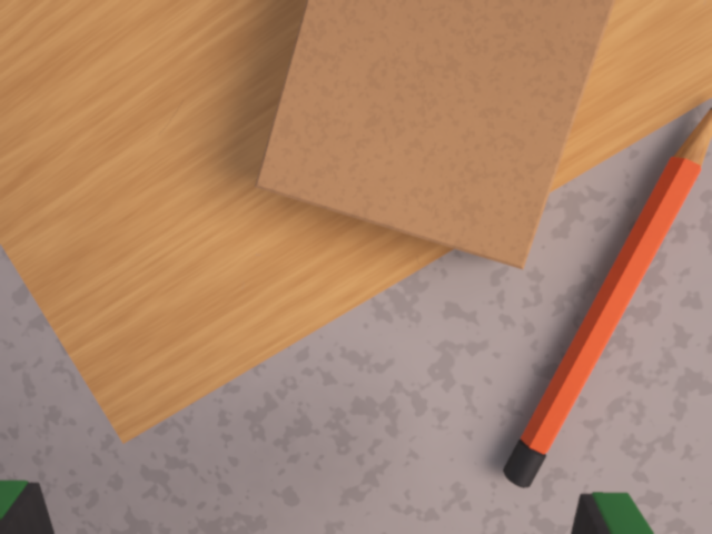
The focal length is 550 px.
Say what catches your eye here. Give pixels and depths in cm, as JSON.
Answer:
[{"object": "pencil", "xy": [609, 305], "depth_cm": 15.7}, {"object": "box", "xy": [434, 115], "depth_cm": 13.8}]

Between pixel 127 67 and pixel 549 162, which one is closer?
pixel 549 162

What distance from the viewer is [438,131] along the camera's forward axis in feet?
0.46

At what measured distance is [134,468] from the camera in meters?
0.19

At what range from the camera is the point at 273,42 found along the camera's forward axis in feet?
0.56

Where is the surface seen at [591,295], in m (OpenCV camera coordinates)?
(0.071, 0.009, 0.165)

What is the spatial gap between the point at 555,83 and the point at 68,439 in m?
0.19

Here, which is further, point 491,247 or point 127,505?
point 127,505

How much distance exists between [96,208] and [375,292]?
0.10 metres

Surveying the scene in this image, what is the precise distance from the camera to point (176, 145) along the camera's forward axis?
0.576ft

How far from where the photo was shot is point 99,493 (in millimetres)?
190

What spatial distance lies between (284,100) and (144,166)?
0.06 metres

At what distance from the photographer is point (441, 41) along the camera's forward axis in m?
0.14

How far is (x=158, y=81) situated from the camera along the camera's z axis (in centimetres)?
17.5

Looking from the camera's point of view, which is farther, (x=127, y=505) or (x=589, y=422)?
(x=127, y=505)

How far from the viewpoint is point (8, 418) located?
192 mm

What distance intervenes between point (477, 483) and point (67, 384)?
0.462 ft

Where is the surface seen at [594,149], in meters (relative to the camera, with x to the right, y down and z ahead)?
(0.070, -0.034, 0.161)
